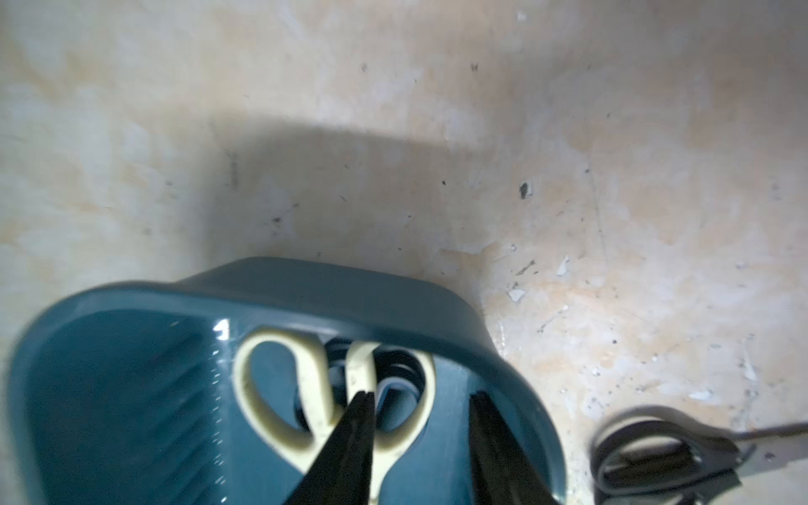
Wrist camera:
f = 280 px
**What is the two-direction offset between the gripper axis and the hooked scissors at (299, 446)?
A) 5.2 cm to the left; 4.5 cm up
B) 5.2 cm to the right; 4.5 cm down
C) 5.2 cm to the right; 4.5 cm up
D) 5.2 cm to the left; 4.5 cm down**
D

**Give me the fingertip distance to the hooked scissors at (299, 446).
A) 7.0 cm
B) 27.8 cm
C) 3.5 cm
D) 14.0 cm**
A

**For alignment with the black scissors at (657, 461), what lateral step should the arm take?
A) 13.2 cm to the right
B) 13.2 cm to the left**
A

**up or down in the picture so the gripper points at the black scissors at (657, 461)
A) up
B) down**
B

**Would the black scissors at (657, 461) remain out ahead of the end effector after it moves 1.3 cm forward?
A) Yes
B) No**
A

